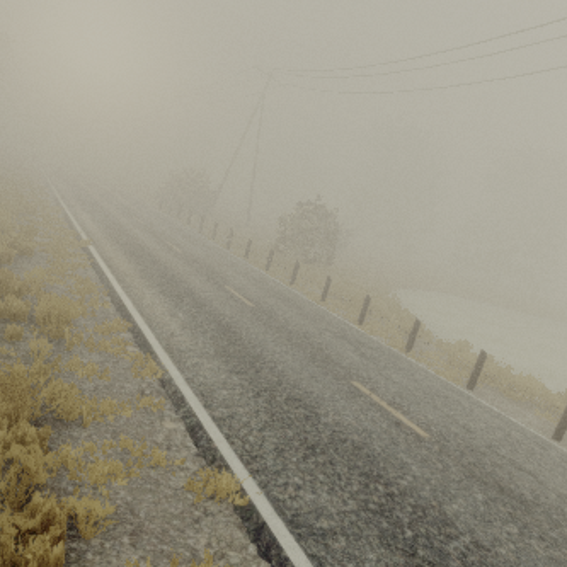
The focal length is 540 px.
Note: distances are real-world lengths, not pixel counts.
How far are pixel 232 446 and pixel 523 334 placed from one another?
28.8 meters

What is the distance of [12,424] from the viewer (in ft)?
18.8

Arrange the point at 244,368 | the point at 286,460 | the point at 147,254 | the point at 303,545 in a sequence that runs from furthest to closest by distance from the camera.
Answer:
the point at 147,254
the point at 244,368
the point at 286,460
the point at 303,545

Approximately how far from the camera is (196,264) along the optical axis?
19.5 m

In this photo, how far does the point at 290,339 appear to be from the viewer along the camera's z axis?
12418 millimetres

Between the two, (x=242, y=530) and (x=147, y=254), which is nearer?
(x=242, y=530)

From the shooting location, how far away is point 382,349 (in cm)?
1439

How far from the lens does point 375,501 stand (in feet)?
19.9

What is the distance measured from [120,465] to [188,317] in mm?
6665

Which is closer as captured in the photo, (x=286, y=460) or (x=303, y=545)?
(x=303, y=545)

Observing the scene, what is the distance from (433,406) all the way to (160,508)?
6.61 m

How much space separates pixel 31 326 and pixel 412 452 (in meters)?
6.65

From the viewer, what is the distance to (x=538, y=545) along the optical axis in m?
5.98

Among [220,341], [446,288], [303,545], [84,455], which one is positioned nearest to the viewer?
[303,545]

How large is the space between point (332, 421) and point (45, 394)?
4.17m

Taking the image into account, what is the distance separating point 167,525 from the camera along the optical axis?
16.3 feet

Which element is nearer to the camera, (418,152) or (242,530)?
(242,530)

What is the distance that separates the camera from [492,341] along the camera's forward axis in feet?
83.7

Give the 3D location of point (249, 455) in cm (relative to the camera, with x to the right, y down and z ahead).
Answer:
(-43, 215, 649)
